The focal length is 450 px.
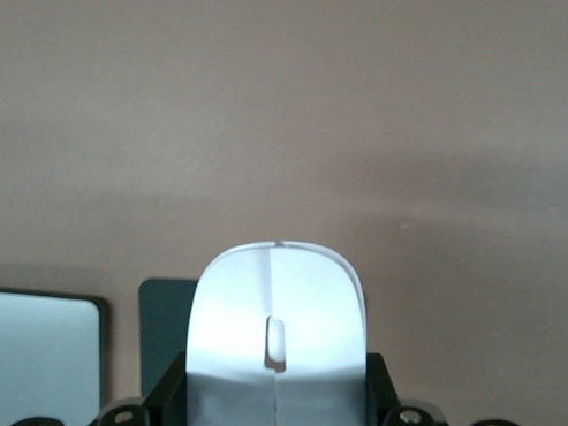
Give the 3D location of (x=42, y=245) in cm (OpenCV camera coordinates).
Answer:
(-17.7, 2.4, 33.3)

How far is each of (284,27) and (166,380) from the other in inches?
9.56

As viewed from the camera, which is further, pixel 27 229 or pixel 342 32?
pixel 27 229

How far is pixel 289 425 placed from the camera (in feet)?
0.47

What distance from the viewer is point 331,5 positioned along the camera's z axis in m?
0.30

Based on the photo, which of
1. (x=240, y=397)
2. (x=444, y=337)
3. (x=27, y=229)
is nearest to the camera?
(x=240, y=397)

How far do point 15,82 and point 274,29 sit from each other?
0.19 metres

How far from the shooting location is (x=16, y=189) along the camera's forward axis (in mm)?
331

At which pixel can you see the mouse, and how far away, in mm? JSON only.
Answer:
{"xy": [277, 371], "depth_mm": 144}

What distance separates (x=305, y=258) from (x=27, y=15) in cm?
29.3

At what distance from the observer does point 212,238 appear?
0.32 m

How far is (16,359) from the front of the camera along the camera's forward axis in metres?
0.34

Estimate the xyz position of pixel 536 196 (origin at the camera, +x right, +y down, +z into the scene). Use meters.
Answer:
(0.172, -0.011, 0.295)

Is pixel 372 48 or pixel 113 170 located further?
pixel 113 170

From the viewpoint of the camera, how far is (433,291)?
1.013 ft

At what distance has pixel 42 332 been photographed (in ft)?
1.08

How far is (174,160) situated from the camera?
12.49 inches
